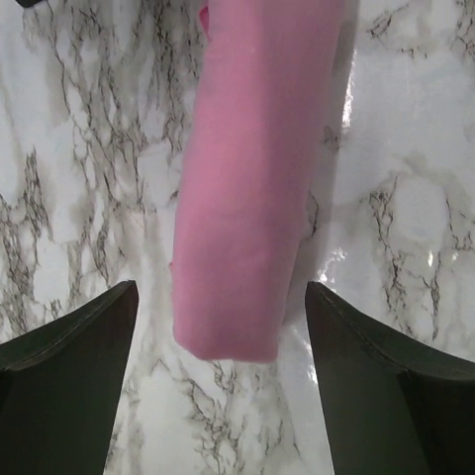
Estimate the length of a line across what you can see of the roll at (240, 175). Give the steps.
Actual span ≈ 6.1 cm
Edge pixels: (183, 169), (309, 184)
Span in pixels = √((309 − 183)² + (184 − 169)²) = 127 px
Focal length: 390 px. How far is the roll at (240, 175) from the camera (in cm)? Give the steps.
Distance from the camera = focal length × actual span / span in pixels = 390 × 6.1 / 127 = 18.7 cm
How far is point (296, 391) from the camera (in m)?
0.24
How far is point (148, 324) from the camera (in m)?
0.28
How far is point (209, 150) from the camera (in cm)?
17.4
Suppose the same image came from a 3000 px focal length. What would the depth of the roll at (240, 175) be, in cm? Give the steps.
Distance from the camera = focal length × actual span / span in pixels = 3000 × 6.1 / 127 = 144.1 cm
